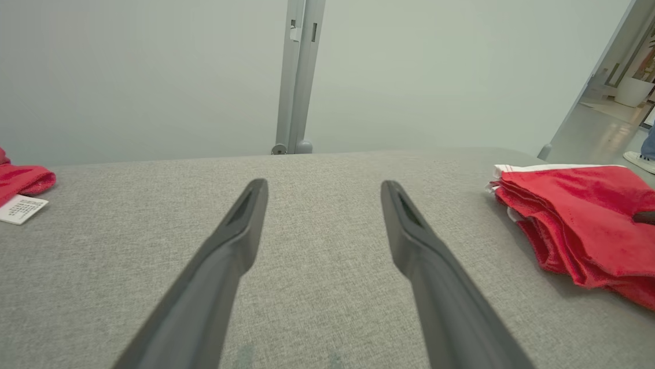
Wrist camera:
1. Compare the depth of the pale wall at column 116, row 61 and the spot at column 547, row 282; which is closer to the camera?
the spot at column 547, row 282
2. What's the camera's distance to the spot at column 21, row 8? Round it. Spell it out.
thirty-six centimetres
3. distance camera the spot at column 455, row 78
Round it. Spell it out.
seventy-seven centimetres
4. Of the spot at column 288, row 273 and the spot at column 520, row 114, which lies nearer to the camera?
the spot at column 288, row 273
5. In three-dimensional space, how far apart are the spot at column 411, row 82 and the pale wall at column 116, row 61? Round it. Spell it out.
sixty-four centimetres
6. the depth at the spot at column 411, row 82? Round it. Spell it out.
seventy-three centimetres
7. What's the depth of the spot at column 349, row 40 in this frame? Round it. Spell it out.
sixty centimetres
